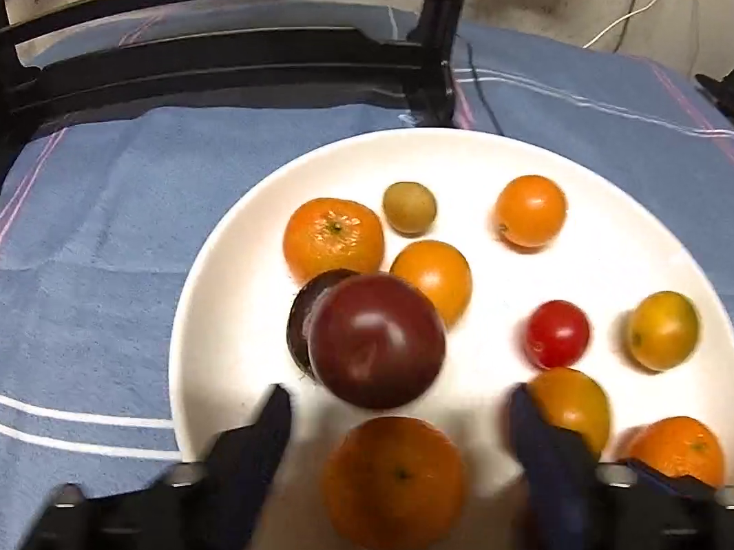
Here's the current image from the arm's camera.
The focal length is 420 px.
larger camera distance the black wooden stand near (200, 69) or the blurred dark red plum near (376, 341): the black wooden stand
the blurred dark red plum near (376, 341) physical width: 4 cm
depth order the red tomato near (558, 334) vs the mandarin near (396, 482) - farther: the red tomato
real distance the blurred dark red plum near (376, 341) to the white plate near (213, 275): 8 cm
